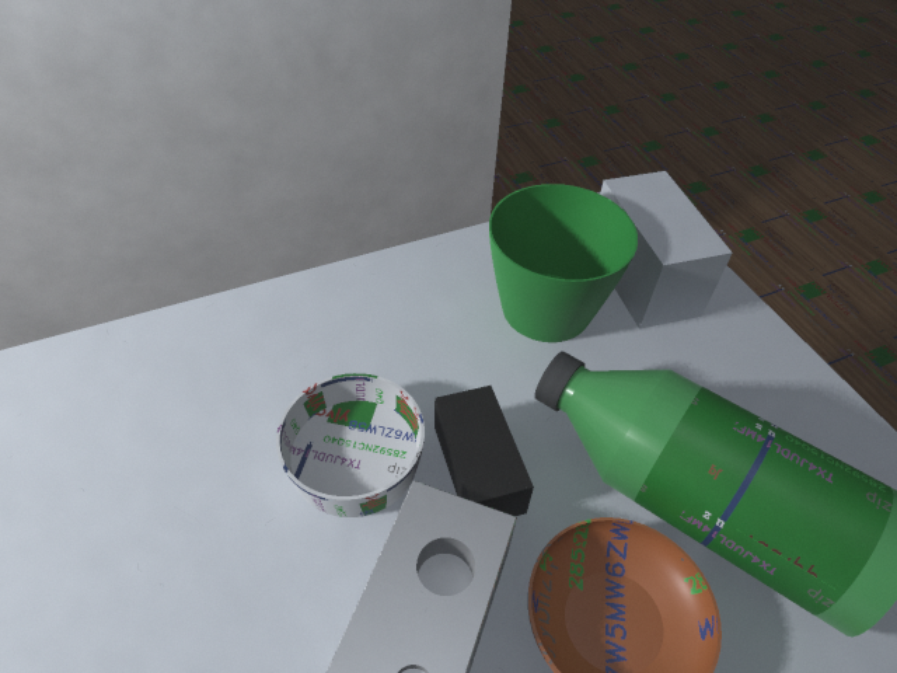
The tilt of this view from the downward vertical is 41 deg.
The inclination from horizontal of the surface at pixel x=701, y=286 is 90 deg.
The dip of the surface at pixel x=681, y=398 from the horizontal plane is 4 deg.
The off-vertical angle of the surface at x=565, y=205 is 10 deg.
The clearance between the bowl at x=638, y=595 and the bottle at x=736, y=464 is 7 millimeters.
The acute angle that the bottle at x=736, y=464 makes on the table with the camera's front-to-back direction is 55 deg.
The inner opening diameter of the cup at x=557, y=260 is 84 millimeters.
